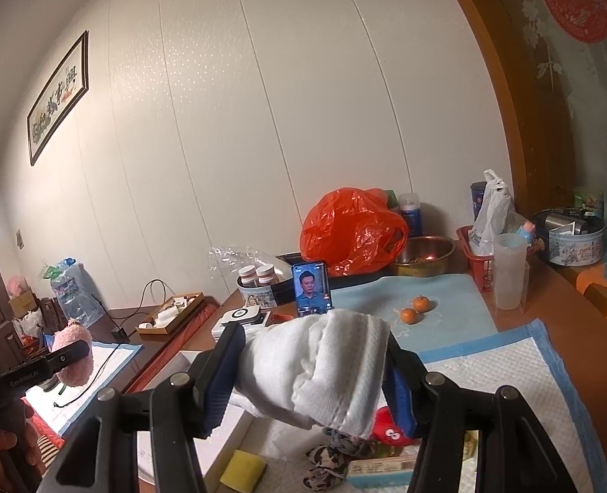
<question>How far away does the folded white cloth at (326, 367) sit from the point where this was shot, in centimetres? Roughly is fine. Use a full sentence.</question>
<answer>The folded white cloth at (326, 367) sits 8 cm from the camera.</answer>
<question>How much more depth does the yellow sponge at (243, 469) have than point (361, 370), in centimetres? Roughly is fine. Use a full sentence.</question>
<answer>Relative to the camera, the yellow sponge at (243, 469) is deeper than point (361, 370) by 16 cm.</answer>
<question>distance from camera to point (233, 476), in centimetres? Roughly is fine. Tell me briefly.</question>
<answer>Looking through the camera, point (233, 476) is about 24 cm away.</answer>
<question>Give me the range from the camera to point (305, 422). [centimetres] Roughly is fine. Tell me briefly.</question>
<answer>Point (305, 422) lies at roughly 8 cm from the camera.</answer>
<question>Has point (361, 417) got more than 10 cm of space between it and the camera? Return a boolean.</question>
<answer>false</answer>
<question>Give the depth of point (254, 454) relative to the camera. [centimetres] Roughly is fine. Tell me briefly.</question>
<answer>The photo places point (254, 454) at a depth of 27 cm.</answer>
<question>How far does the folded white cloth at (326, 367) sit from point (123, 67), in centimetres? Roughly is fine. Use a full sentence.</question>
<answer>The distance from point (123, 67) to the folded white cloth at (326, 367) is 150 cm.</answer>
